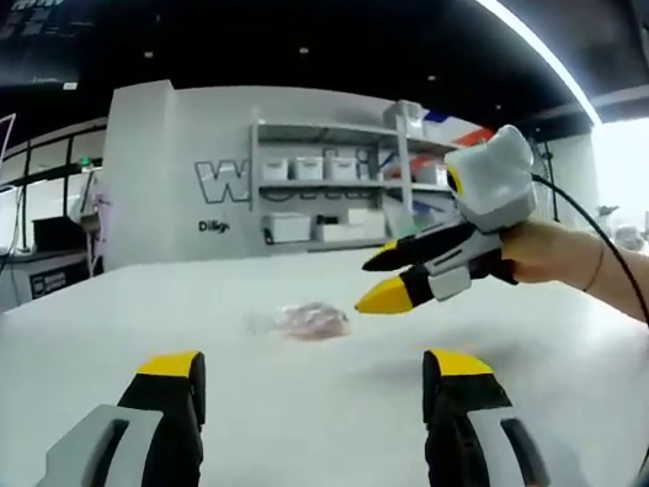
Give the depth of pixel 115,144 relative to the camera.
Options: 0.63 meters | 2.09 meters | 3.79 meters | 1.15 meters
2.09 meters
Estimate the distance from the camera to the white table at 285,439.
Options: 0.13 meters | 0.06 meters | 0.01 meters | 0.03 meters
0.13 meters
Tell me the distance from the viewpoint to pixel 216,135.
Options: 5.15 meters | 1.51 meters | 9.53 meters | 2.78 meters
2.78 meters
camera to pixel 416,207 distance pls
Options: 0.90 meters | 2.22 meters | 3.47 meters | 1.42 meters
3.47 meters
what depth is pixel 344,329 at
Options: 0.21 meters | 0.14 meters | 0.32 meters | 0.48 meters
0.32 meters
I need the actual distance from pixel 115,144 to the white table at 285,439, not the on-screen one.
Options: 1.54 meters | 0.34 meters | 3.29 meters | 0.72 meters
3.29 meters
